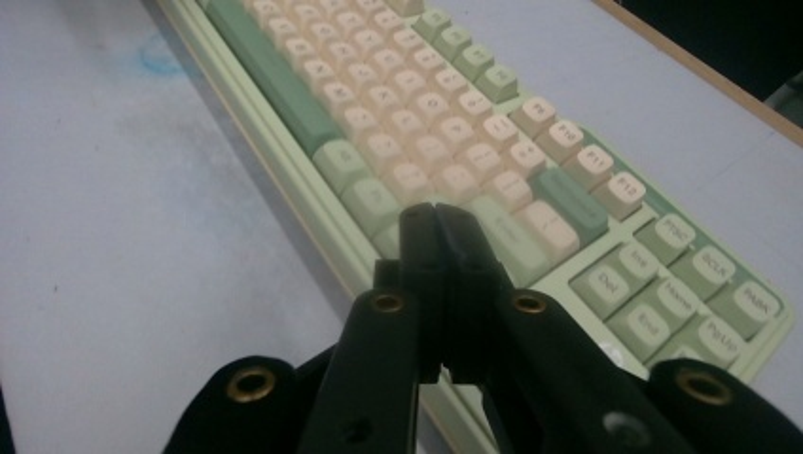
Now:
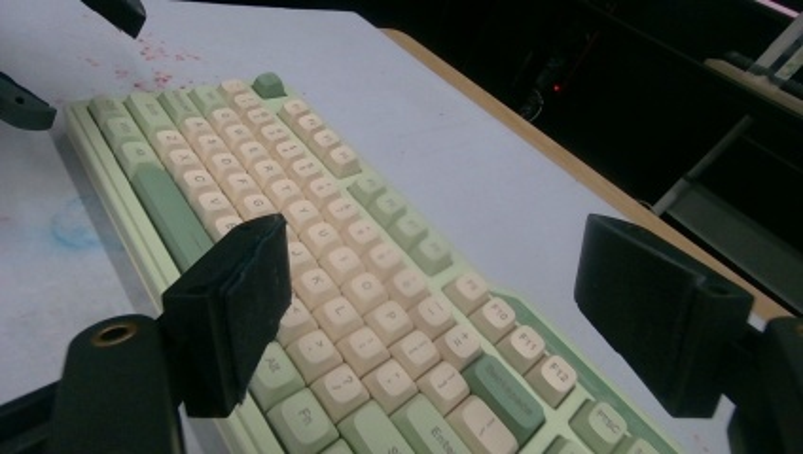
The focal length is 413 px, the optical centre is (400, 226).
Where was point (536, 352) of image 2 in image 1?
[604, 169]
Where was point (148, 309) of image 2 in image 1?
[230, 125]
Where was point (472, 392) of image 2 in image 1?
[537, 196]
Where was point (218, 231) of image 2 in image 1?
[289, 51]
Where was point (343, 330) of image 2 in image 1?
[409, 136]
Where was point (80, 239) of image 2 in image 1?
[165, 66]
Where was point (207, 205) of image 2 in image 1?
[277, 29]
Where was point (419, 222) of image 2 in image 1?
[484, 52]
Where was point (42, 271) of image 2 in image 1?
[137, 88]
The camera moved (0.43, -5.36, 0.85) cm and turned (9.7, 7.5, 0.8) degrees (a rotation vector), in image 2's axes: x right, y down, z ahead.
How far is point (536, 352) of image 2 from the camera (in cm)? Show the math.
Match in image 1: (604, 169)
Lens distortion: small
Without the rotation = (604, 169) rotated by (-9.7, -7.5, -0.8) degrees = (539, 238)
Parallax in y = 238 - 352 = -114 px
Pixels from centre = 238 - 226 = 12 px
Depth = (focal length * move down - pixels from centre * move ahead) / parallax = (413 * (-5.36) - 12 * 0.85) / (-114) = (-2213.68 - 10.2) / (-114) = -2223.88 / (-114) = 19.5 cm
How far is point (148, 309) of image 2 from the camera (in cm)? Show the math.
Match in image 1: (230, 125)
Lens distortion: small
Without the rotation = (230, 125) rotated by (-9.7, -7.5, -0.8) degrees = (167, 196)
Parallax in y = 196 - 309 = -113 px
Pixels from centre = 196 - 226 = -30 px
Depth = (focal length * move down - pixels from centre * move ahead) / parallax = (413 * (-5.36) - (-30) * 0.85) / (-113) = (-2213.68 - (-25.5)) / (-113) = -2188.18 / (-113) = 19.4 cm
